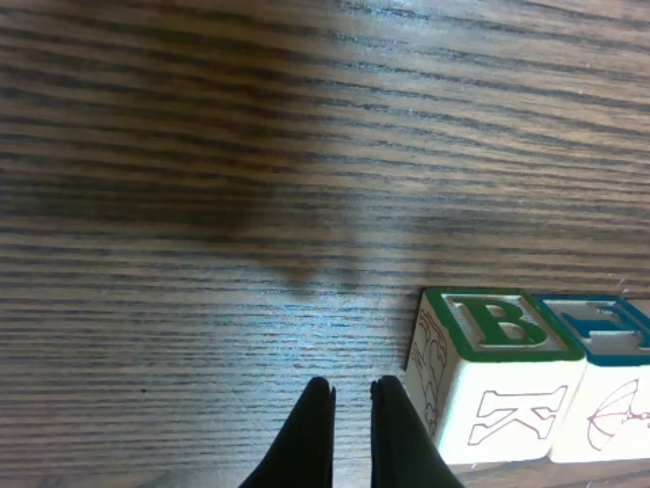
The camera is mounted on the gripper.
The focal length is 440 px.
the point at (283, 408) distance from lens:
0.127 m
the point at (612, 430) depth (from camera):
0.099 m
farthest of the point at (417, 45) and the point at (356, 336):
The point at (356, 336)
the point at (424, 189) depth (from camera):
0.101 m
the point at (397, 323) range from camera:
0.117 m
